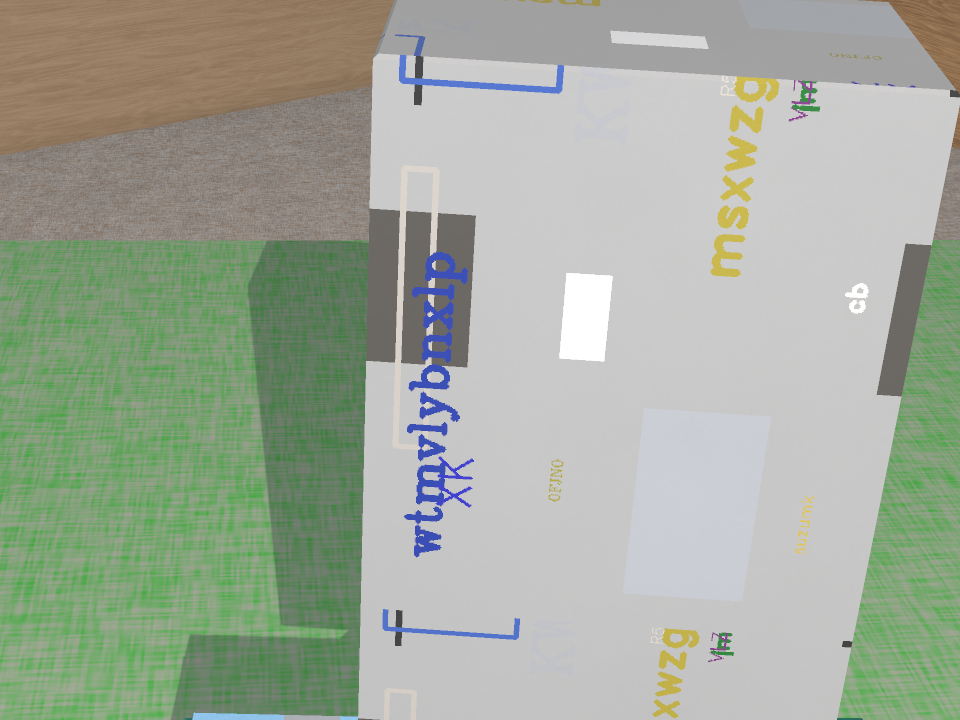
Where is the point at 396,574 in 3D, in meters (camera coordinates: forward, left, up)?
(0.312, 0.017, -0.043)

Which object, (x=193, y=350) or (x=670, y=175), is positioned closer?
(x=670, y=175)

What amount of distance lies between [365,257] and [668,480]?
0.74m

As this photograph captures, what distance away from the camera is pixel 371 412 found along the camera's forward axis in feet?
0.97

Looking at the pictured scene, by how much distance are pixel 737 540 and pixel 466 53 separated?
10.9cm

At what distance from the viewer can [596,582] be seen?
1.020ft

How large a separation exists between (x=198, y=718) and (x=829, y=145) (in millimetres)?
269

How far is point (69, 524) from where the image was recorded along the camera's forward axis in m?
0.73

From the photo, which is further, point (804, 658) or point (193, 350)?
point (193, 350)

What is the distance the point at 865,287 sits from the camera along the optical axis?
27.9cm

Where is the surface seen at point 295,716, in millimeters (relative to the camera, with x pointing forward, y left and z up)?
(452, 54, -103)

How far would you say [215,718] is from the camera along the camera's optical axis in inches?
17.70

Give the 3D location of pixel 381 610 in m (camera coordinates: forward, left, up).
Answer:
(0.316, 0.020, -0.051)

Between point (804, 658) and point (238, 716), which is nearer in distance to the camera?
point (804, 658)

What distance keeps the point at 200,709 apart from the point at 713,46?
422mm

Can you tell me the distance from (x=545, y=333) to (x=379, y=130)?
0.05m

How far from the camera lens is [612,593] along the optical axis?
1.023 ft

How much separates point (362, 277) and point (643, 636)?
2.302 feet

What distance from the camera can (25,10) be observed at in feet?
11.27

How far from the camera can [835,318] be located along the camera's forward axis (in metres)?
0.28

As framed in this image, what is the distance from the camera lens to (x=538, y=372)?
290 mm

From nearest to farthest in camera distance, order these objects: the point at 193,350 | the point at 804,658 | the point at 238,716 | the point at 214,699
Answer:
the point at 804,658
the point at 238,716
the point at 214,699
the point at 193,350

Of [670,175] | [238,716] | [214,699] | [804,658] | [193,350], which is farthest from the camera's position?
[193,350]
